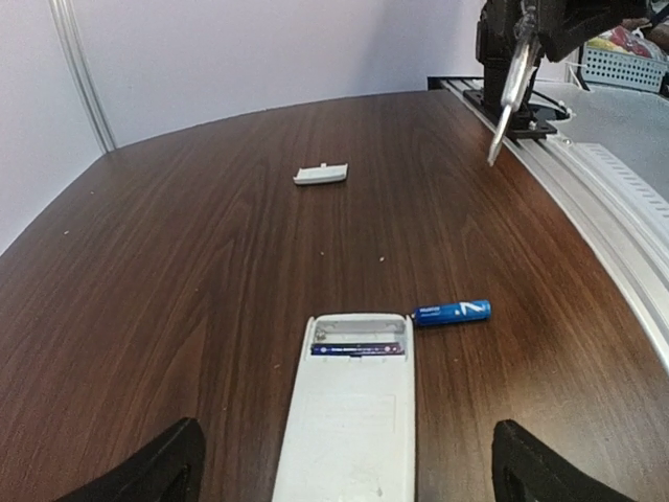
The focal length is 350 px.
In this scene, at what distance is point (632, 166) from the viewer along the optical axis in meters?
0.286

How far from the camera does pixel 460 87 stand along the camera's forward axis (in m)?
0.547

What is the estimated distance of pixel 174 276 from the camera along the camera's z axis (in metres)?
0.251

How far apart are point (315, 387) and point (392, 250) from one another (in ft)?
0.390

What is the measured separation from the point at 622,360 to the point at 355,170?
10.85 inches

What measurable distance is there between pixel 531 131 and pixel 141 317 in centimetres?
42.9

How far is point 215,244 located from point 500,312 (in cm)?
21.7

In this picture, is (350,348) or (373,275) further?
(373,275)

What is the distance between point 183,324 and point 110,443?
90mm

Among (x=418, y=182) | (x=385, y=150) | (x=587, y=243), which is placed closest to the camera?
(x=587, y=243)

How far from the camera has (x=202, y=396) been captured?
0.552 ft

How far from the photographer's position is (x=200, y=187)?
14.47 inches

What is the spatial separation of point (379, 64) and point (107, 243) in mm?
525

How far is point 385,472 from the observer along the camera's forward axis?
0.378ft

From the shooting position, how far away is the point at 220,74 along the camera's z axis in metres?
0.578

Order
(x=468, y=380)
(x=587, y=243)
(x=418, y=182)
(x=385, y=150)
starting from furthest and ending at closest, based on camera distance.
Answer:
(x=385, y=150), (x=418, y=182), (x=587, y=243), (x=468, y=380)

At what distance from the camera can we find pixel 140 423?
0.157 metres

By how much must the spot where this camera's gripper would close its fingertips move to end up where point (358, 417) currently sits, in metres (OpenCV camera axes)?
(0.005, 0.011, 0.041)

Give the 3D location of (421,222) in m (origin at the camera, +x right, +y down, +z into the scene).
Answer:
(0.058, -0.030, 0.257)

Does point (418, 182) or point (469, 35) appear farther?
point (469, 35)

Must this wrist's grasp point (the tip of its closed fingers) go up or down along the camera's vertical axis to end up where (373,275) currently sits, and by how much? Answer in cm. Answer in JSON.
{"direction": "up", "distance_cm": 4.4}

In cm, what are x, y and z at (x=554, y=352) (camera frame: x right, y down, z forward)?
(11.0, 4.8, 15.8)

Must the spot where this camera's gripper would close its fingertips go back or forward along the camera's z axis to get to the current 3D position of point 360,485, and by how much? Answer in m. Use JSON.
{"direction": "forward", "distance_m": 0.019}

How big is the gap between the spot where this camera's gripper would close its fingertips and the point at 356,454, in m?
0.036

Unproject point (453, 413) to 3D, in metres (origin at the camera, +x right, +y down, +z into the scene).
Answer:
(0.050, 0.069, 0.145)

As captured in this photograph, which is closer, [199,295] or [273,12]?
[199,295]

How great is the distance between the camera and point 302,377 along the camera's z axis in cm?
15.4
